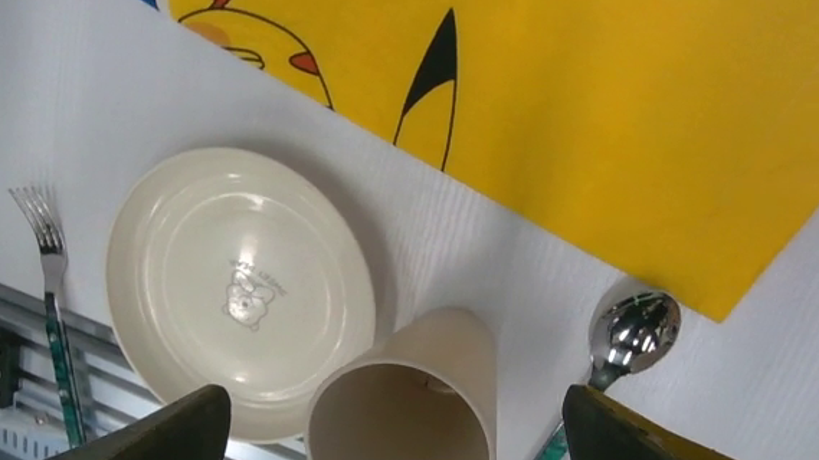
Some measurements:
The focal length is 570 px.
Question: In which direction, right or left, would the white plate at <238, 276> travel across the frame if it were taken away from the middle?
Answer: left

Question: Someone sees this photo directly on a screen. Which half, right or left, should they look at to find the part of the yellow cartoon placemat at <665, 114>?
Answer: right

